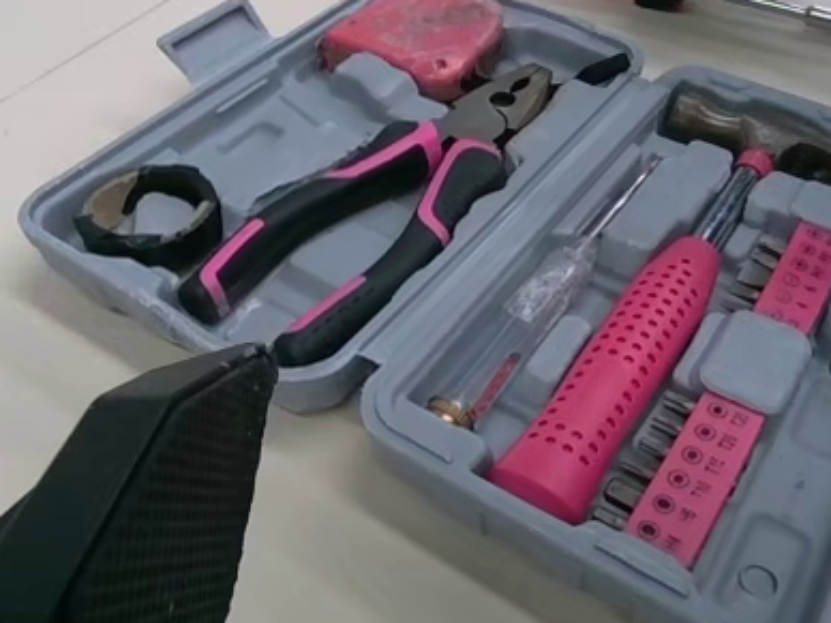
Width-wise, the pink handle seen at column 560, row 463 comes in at 20 millimetres.
